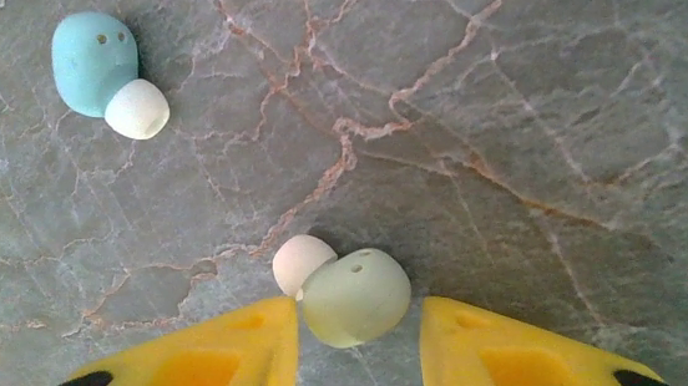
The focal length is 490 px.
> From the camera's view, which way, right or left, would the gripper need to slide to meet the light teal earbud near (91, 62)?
left
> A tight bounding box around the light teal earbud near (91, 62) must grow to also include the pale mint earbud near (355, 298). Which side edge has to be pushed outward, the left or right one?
right
